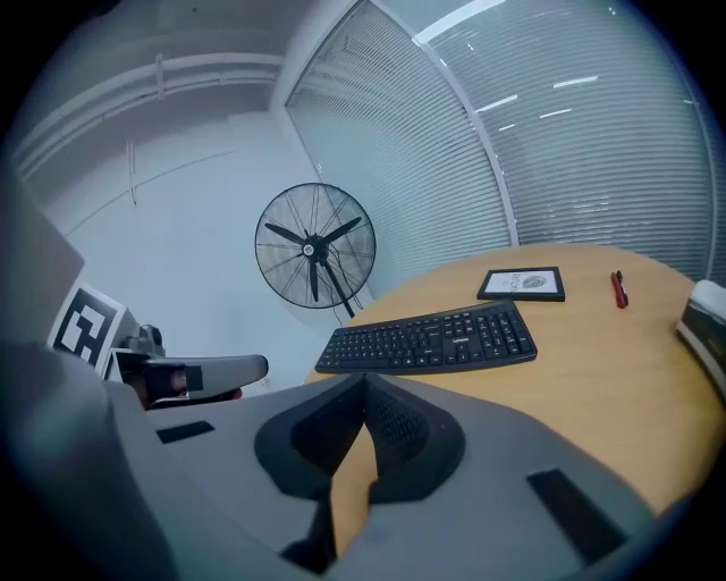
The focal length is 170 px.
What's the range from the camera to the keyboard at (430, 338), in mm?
302 mm
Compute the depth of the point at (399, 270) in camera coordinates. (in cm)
115 cm
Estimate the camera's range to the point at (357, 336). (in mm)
408 mm
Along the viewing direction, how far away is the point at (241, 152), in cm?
101 cm
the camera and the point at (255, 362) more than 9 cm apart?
Yes
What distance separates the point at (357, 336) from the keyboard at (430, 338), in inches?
7 in
